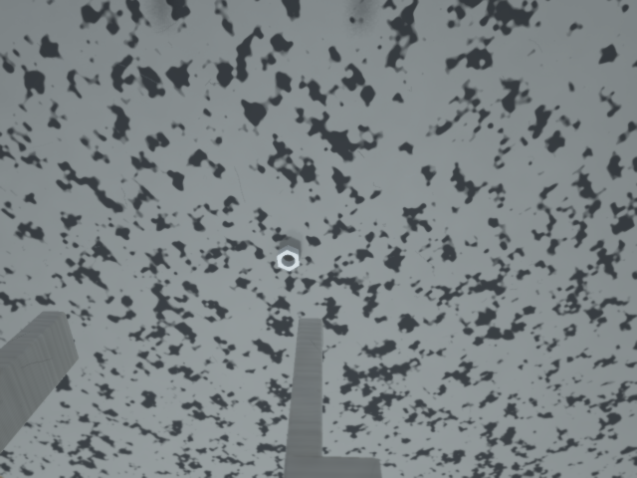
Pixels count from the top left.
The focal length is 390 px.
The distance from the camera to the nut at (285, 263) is 9.3 in.
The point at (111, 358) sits 11.0 in from the camera.
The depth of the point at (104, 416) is 12.1 in.
